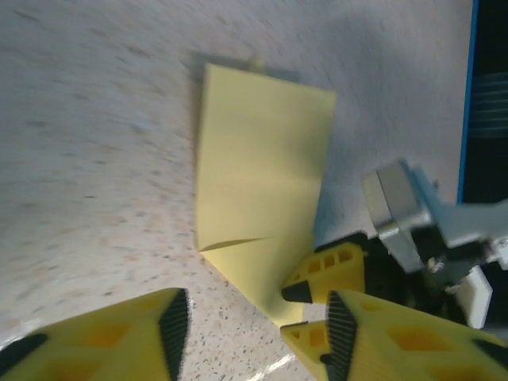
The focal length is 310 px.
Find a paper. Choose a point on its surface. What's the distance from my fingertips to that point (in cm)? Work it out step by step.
Where the fingertips would meet: pixel (258, 303), depth ~ 9.3 cm
Paper: pixel (265, 127), depth ~ 19.8 cm
Forward = object depth - fingertip depth = 19.8 - 9.3 = 10.5 cm
Right of the fingertips ~ 0.6 cm
Down from the fingertips ~ -7.4 cm
Straight-line distance = sqrt(forward**2 + right**2 + down**2) = sqrt(10.5**2 + 0.6**2 + (-7.4)**2) = 12.9 cm
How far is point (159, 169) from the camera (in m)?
0.149
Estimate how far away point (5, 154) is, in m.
0.107
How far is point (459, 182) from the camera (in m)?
0.617
